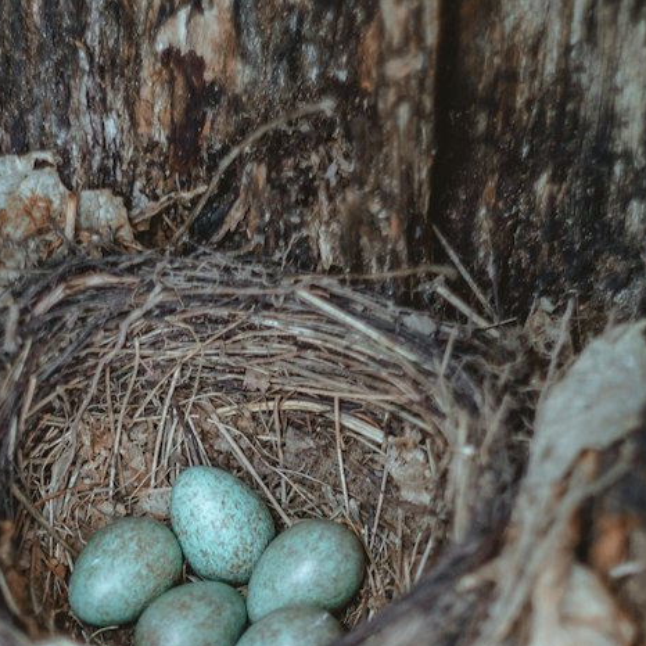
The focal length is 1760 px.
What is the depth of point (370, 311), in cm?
40.4
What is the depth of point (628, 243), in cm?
37.6
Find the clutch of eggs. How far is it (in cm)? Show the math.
Pixel: (219, 567)
Endpoints: (71, 580), (361, 581)
Apparent size = √((361 − 71)² + (581 − 580)²) = 290 px
Physical size ≈ 7.1 cm
Depth = focal length × physical size / apparent size = 1760 × 7.1 / 290 = 43.1 cm
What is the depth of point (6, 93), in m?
0.40
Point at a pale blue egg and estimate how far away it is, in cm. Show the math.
Pixel: (307, 569)
Endpoints: (247, 596), (359, 546)
Apparent size = √((359 − 247)² + (596 − 546)²) = 123 px
Physical size ≈ 3.0 cm
Depth = focal length × physical size / apparent size = 1760 × 3.0 / 123 = 42.9 cm
